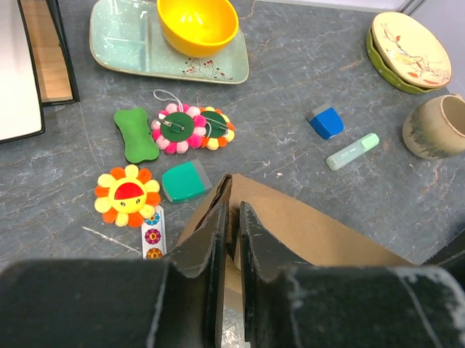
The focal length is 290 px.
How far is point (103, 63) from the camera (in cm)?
35.4
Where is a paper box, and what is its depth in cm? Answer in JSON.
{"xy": [322, 241], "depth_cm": 17.4}
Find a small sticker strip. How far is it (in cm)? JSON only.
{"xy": [154, 235], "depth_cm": 32.0}
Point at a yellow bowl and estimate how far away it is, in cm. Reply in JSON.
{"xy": [199, 27], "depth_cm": 41.5}
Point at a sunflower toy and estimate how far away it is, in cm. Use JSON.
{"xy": [126, 192], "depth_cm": 30.8}
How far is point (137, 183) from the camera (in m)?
0.32
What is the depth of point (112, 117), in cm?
36.0
